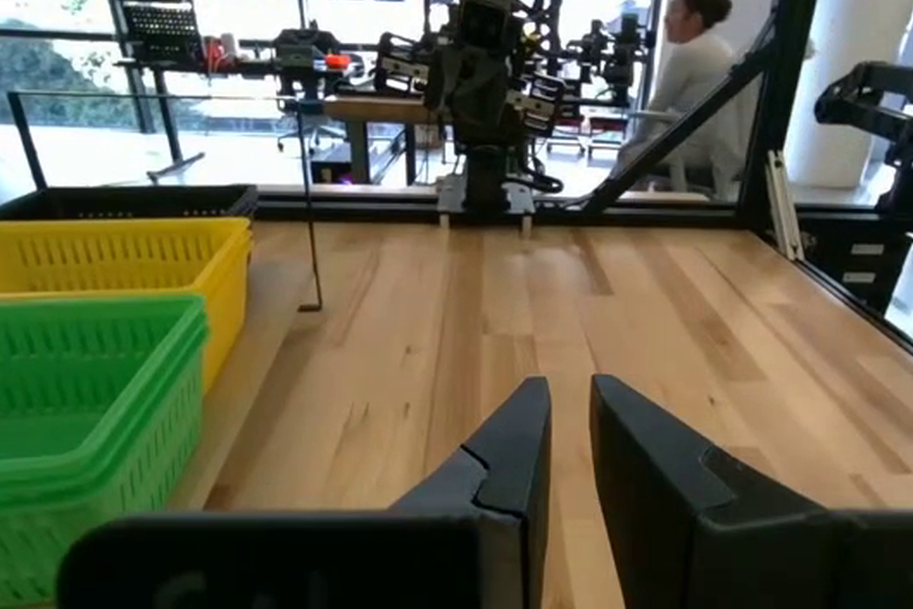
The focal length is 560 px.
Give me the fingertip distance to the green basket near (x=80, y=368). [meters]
0.295
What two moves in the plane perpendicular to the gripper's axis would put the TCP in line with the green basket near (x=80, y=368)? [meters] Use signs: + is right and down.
-0.237, 0.074
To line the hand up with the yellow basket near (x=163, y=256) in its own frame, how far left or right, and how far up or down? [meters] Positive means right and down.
-0.241, 0.038
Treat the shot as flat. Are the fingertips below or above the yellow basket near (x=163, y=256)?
below
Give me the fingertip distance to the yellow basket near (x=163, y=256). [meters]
0.351
